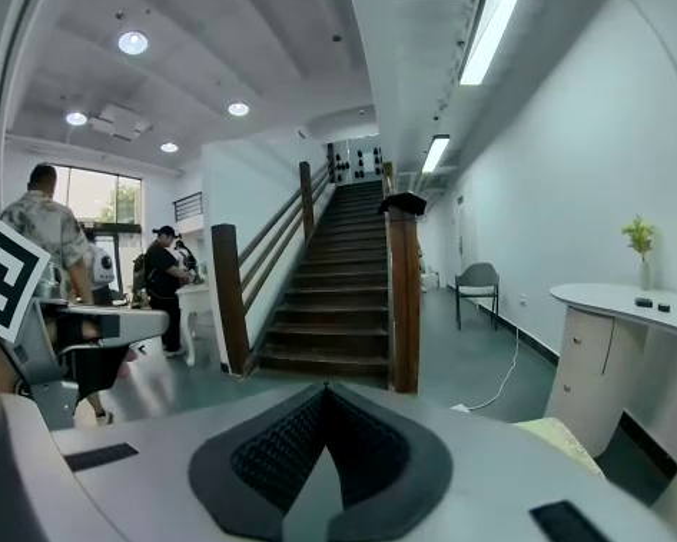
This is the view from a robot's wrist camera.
[request] Range to the grey chair near [480, 283]? Measure in m. Roughly is fine. Tell me briefly.
[reply] The depth of the grey chair near [480, 283] is 2.1 meters.
[request] What's the distance from my viewpoint to the spot at pixel [231, 146]? Measure in m. Roughly is fine. Answer in a sentence.
[reply] The camera's distance to the spot at pixel [231, 146] comes out to 1.8 meters.
[request] The spot at pixel [422, 368] — depth? Measure in m. Roughly is fine. Use a full sentence.
[reply] The spot at pixel [422, 368] is at a depth of 1.6 meters.
[request] What's the length of the vector from the grey chair near [480, 283] to the spot at pixel [365, 333]? Measure in m. Roughly is fine. Use a full sentence.
[reply] The segment joining the grey chair near [480, 283] and the spot at pixel [365, 333] has a length of 1.4 meters.
[request] How far does the spot at pixel [468, 395] lie from the point of view of this shot? Measure in m. Roughly is fine. Use a full sentence.
[reply] The photo places the spot at pixel [468, 395] at a depth of 1.2 meters.
[request] is the spot at pixel [294, 196] closer than 1.5 meters to the camera
True or false?
[reply] False
[request] How far from the camera would you say the spot at pixel [365, 333] is? Measure in m. Roughly is fine. Use a full sentence.
[reply] The estimated depth of the spot at pixel [365, 333] from the camera is 1.8 meters.
